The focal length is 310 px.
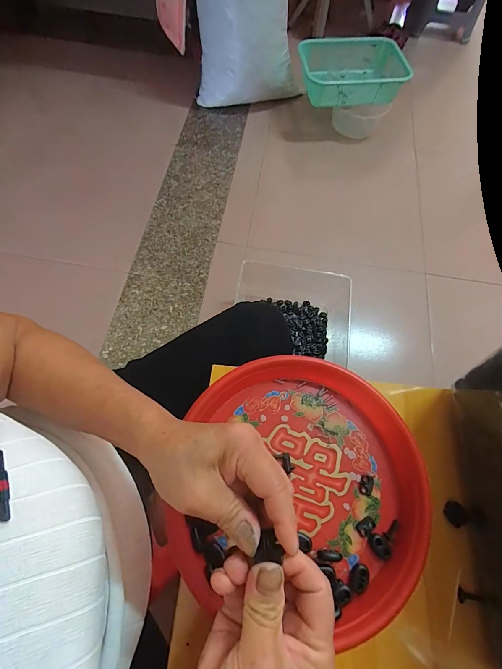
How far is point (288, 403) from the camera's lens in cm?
33.4

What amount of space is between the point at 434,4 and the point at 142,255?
218.2 centimetres

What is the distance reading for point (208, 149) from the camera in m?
1.288

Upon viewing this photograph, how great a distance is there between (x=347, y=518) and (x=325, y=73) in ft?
5.904

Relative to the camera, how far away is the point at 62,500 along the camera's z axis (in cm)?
18.8

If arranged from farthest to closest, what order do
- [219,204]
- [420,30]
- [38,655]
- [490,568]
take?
[420,30], [219,204], [490,568], [38,655]

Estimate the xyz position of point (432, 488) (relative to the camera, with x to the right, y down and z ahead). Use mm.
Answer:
(188, 159, 318)

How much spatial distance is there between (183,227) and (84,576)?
1.046 metres

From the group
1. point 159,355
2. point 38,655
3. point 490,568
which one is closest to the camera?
point 38,655

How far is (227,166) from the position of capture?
1.251 meters

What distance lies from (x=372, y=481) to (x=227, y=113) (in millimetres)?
1639

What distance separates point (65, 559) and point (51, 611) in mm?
22

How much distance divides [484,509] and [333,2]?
2467 mm

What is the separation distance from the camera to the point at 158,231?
107.4 cm

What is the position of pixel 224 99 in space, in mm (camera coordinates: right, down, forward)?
(-121, -1084, 1420)

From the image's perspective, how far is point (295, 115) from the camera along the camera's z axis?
1.409 m

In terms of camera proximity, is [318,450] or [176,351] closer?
[318,450]

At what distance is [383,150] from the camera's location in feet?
4.464

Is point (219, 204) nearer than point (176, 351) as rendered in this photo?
No

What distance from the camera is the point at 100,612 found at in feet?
0.628

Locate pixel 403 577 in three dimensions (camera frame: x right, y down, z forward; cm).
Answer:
(12.9, 20.6, 26.0)

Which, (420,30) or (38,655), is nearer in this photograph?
(38,655)

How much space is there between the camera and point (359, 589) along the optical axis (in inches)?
10.56
